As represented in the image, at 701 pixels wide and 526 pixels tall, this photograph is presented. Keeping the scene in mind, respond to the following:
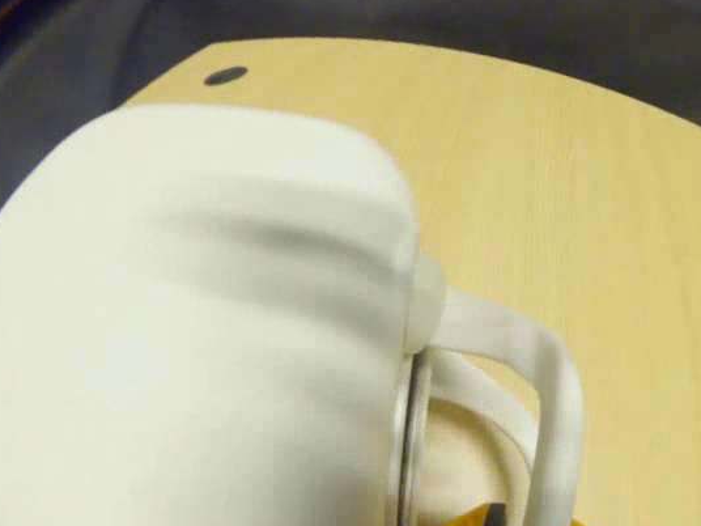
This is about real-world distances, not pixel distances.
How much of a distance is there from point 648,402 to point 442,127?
257mm

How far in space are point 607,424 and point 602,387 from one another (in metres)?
0.022

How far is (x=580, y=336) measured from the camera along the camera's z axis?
0.190 meters

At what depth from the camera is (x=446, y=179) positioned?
0.862 feet

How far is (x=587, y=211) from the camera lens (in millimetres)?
245

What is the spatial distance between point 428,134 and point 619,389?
0.235 meters

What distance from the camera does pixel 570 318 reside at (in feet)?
0.645

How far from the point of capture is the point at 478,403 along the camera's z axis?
6.25 inches

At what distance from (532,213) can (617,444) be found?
16.5cm

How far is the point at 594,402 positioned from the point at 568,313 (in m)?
0.057

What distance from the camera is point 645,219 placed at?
0.789ft

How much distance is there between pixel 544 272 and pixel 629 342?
6.6 centimetres

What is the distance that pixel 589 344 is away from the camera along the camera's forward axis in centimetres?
18.7

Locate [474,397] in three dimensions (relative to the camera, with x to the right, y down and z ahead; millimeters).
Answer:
(50, 63, 160)

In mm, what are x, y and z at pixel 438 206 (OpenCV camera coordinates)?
(51, -39, 248)

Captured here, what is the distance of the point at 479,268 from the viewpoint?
8.63 inches

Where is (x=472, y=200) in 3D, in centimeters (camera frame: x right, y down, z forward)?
(7.3, -4.5, 25.1)

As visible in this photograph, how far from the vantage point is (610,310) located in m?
0.198
